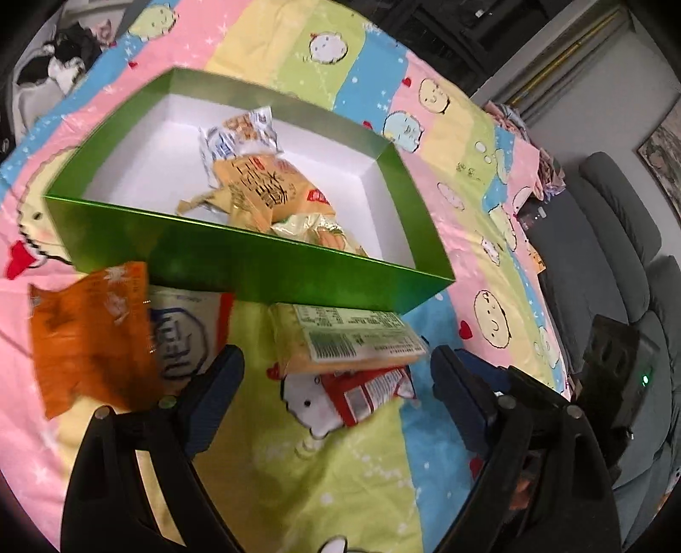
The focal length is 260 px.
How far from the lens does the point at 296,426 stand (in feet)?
0.47

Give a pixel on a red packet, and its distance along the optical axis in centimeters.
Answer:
(366,391), 16.3 centimeters

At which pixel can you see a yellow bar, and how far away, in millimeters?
(345, 340), 155 millimeters

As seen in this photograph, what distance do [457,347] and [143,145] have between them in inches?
15.15

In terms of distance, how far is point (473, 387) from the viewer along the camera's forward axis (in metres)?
0.08

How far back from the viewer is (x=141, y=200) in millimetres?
154

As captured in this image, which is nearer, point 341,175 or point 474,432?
point 474,432

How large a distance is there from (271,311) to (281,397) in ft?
0.18

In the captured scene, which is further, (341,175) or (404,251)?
(341,175)

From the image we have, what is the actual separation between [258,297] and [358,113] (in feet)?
1.44

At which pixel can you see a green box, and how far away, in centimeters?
(273, 260), 13.0 centimeters

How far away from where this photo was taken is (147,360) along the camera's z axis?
0.09 m

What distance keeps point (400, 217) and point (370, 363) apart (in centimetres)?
15.5

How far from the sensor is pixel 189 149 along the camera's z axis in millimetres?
203

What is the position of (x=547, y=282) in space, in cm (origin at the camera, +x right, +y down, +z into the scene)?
(70.8, 1.5, 69.1)

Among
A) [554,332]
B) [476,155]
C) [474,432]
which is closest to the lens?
[474,432]

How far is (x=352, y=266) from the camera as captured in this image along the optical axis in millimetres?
146

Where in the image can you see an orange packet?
(85,336)

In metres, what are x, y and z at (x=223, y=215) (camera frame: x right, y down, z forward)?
(-0.066, -0.035, 0.132)

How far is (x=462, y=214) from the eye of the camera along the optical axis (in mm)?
469

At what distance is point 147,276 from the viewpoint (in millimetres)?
122
